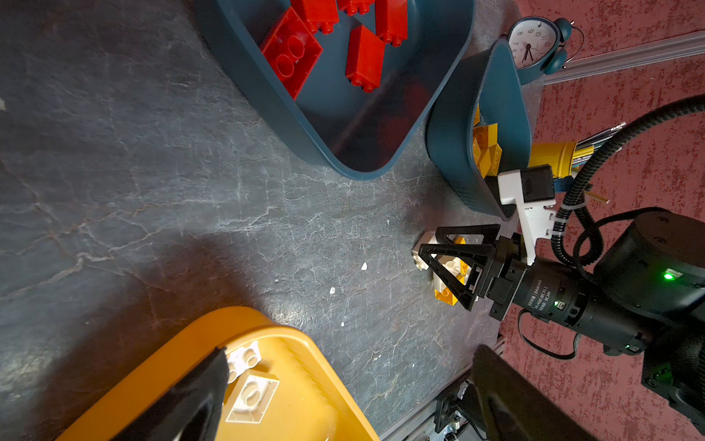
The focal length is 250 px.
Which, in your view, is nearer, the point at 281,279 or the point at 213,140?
the point at 213,140

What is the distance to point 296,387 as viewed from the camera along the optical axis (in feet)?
0.78

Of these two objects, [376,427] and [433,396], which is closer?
[376,427]

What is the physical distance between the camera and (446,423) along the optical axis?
19.59 inches

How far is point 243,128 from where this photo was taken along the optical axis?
17.7cm

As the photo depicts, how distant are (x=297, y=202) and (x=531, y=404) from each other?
186 millimetres

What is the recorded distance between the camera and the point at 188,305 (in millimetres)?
170

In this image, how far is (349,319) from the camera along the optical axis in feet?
0.93

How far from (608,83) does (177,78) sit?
93.1 cm

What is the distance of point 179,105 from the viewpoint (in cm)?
15.0

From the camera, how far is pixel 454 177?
350mm

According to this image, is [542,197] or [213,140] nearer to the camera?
[213,140]

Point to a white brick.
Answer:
(419, 262)

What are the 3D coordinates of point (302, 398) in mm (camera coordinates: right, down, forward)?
(-49, 162, 244)

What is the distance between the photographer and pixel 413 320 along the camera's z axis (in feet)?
1.24

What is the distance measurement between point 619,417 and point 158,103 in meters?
0.99

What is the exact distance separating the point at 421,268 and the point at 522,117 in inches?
11.31

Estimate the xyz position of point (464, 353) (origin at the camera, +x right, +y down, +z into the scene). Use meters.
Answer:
(0.243, 0.269, 0.545)
